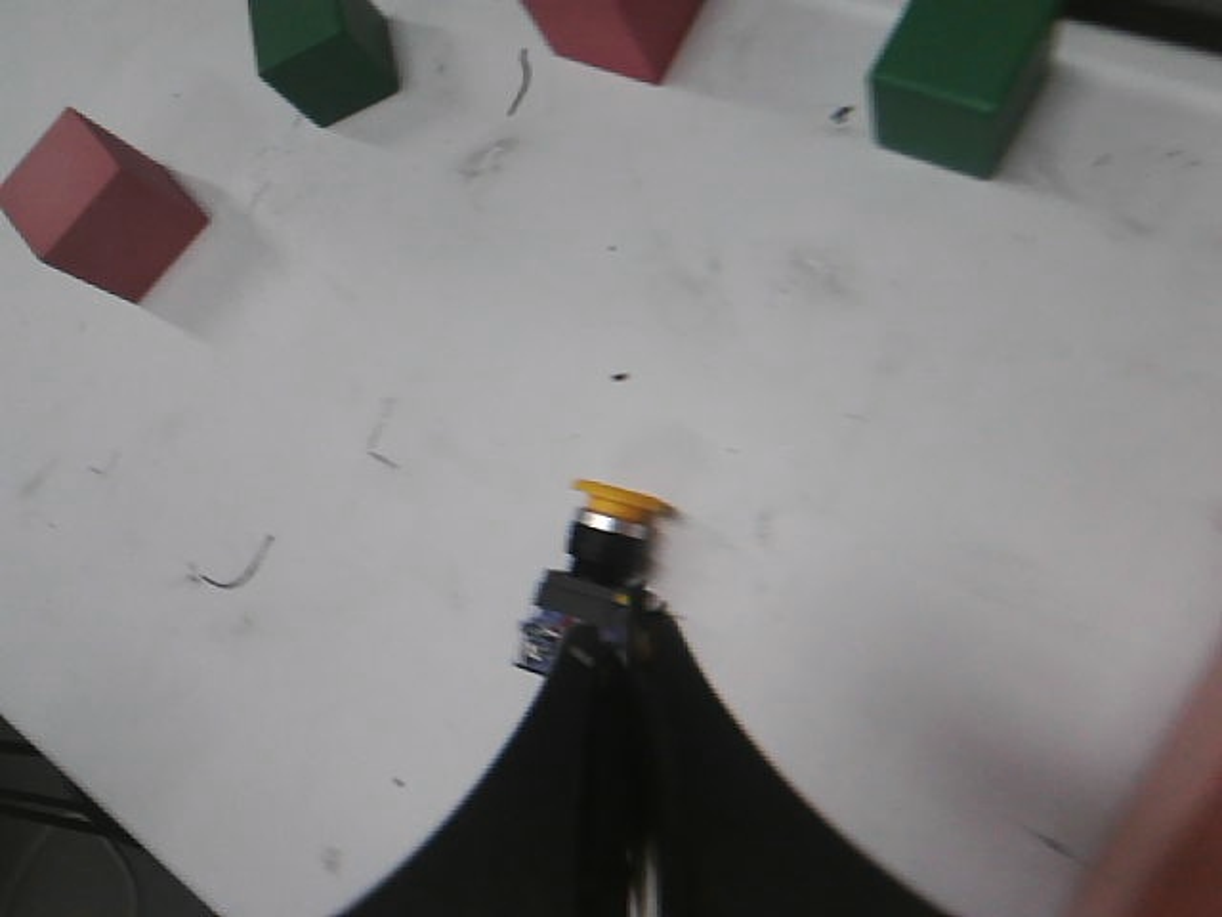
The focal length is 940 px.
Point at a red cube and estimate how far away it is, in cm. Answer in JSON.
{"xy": [100, 211], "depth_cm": 45.2}
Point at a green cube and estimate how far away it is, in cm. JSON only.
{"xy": [961, 67], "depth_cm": 32.4}
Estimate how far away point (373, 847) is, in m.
0.39
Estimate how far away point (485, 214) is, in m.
0.44
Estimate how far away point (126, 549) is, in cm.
46.7
